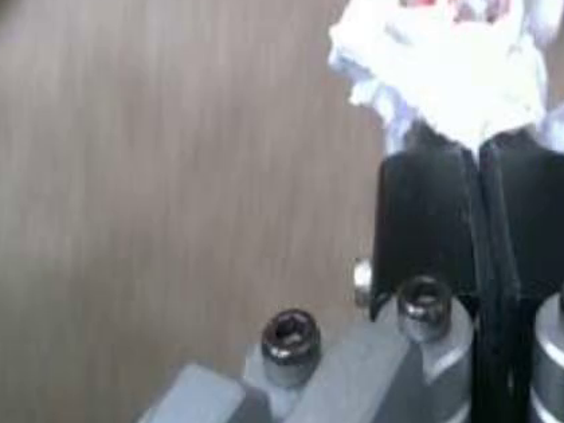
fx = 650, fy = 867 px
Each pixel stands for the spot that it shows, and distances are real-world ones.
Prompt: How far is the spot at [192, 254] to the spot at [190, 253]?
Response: The direct distance between the spot at [192, 254] and the spot at [190, 253] works out to 2 mm.

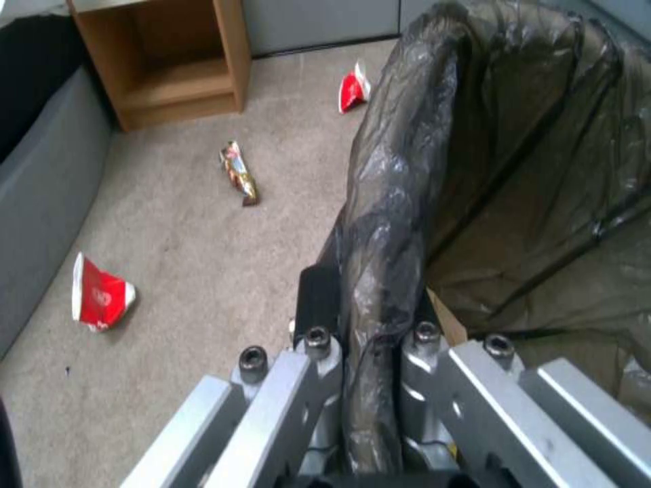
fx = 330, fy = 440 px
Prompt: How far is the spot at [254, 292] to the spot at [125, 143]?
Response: The direct distance between the spot at [254, 292] and the spot at [125, 143] works out to 683 mm.

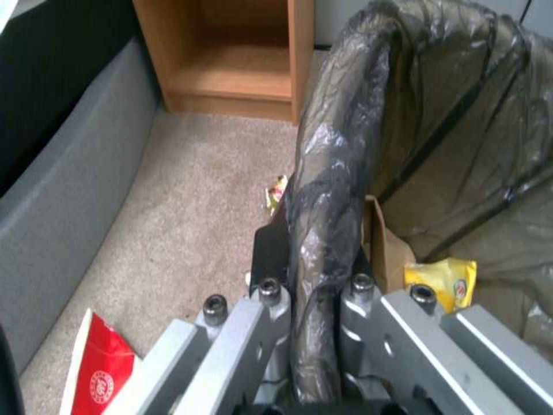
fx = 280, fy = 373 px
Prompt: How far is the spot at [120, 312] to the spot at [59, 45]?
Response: The direct distance between the spot at [120, 312] and the spot at [59, 45] works out to 391 mm.

